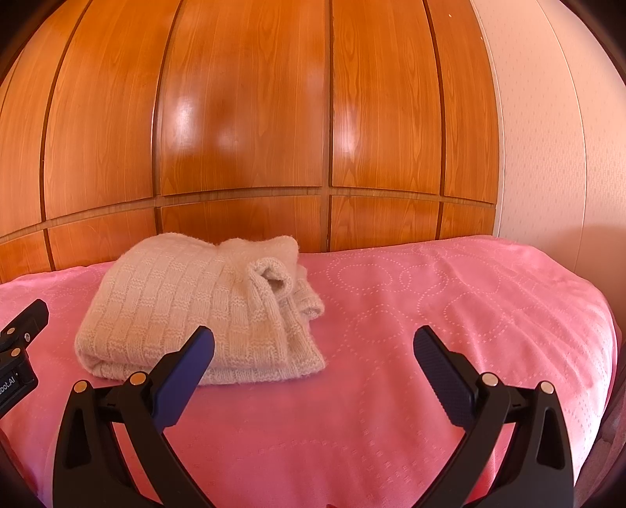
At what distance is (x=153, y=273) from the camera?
0.20m

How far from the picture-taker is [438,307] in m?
0.31

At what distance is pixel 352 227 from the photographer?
1.980 ft

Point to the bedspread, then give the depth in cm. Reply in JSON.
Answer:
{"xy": [430, 313], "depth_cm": 29.4}

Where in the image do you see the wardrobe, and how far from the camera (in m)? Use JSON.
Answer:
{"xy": [250, 117], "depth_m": 0.442}

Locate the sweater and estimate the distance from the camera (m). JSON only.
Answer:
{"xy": [187, 305], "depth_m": 0.188}

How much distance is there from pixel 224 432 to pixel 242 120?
0.53 meters

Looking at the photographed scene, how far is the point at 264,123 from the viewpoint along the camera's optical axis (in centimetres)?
45.5

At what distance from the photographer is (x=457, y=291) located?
344mm

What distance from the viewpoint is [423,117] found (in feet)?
1.79

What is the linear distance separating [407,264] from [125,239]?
626mm

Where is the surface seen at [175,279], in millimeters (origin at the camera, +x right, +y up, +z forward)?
(-132, -20, 210)

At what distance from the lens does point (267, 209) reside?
1.720 ft

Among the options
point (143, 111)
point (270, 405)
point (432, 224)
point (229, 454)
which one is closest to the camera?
point (229, 454)

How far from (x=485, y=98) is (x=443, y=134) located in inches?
13.35

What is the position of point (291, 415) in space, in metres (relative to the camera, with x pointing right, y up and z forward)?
(-0.013, -0.109, 0.143)

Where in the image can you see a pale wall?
(547, 136)

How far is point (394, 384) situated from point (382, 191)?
0.52 metres

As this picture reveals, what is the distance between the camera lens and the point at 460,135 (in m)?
0.59

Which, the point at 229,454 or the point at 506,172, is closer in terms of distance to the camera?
the point at 229,454

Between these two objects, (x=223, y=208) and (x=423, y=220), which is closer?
(x=223, y=208)
